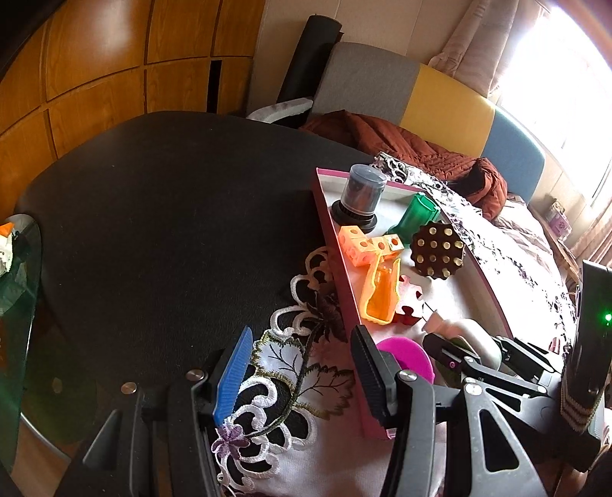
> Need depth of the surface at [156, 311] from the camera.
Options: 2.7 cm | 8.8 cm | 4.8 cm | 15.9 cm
15.9 cm
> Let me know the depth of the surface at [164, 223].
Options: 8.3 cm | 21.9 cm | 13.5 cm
21.9 cm
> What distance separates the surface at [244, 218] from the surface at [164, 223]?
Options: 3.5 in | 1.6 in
3.5 in
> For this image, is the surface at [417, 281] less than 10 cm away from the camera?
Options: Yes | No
No
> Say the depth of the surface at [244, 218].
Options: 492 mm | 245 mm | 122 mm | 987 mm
245 mm
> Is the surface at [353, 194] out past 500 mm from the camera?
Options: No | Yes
No
